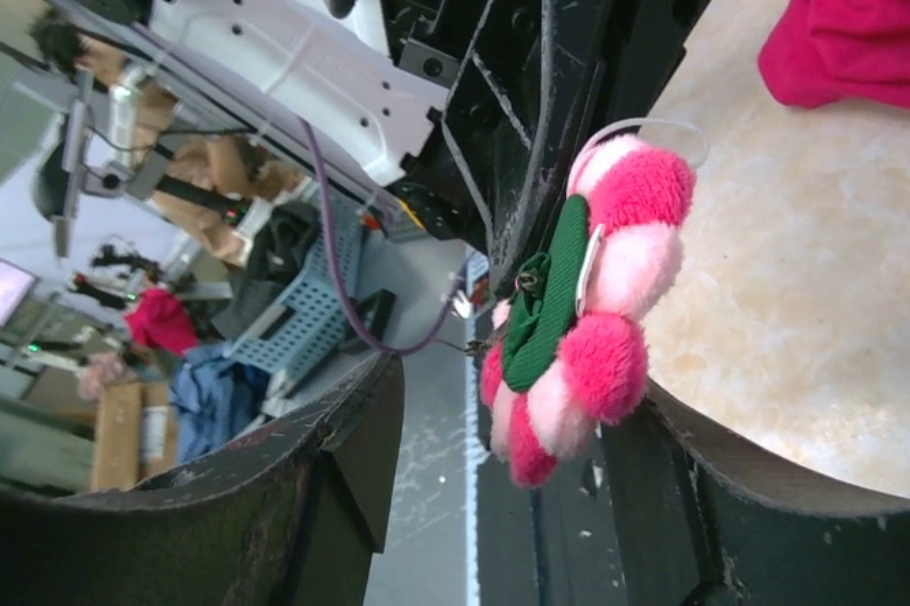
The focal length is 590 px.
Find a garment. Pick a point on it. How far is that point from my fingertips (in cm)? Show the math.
Where the fingertips would meet: at (496, 364), depth ~ 14.9 cm
Garment: at (160, 325), depth ~ 258.3 cm
Forward = object depth - fingertip depth = 258.3 - 14.9 = 243.4 cm
Right of the fingertips ~ -154.8 cm
Down from the fingertips ~ 16.9 cm
Distance = sqrt(forward**2 + right**2 + down**2) = sqrt(243.4**2 + (-154.8)**2 + 16.9**2) = 289.0 cm
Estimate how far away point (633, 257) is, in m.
0.090
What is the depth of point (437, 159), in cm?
46.6
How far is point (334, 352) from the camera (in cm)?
75.5
